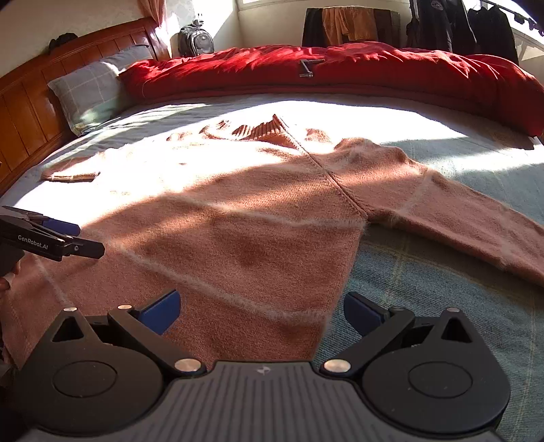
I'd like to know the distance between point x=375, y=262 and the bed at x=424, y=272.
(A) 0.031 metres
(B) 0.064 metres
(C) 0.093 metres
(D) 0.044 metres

D

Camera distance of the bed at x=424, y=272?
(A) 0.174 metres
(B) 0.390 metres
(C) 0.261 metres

A

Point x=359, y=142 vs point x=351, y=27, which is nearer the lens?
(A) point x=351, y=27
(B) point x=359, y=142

B

